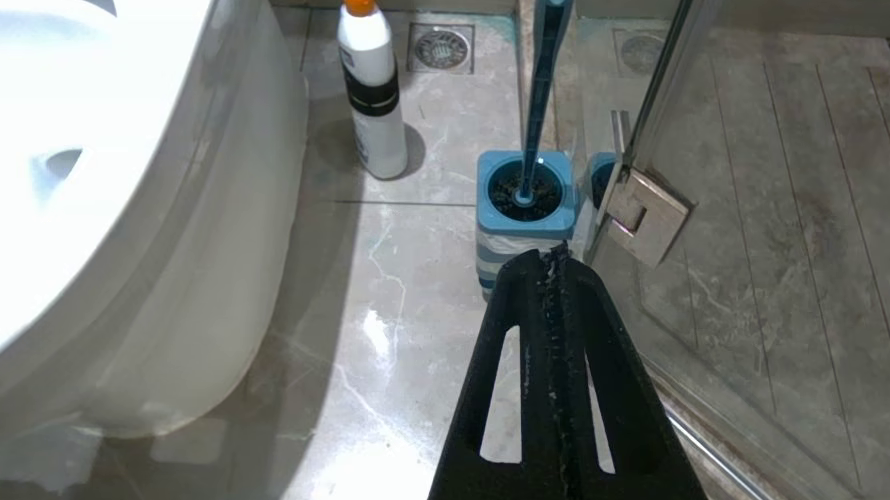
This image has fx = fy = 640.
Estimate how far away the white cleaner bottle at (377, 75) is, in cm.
67.7
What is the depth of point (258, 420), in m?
0.700
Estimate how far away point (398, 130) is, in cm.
76.9
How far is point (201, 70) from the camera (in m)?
0.428
